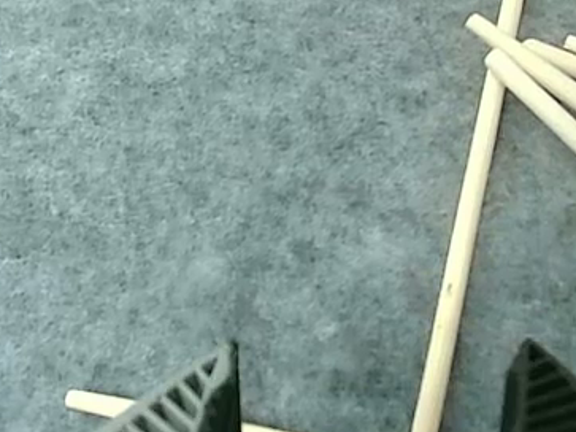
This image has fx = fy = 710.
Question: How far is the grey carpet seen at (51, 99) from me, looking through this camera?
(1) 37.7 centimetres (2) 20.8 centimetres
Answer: (2)

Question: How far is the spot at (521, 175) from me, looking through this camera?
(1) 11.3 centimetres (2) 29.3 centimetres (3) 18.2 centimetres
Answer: (3)

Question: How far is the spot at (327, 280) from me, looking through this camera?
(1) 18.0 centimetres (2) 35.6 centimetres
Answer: (1)

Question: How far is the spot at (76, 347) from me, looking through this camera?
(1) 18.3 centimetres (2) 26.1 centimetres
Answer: (1)

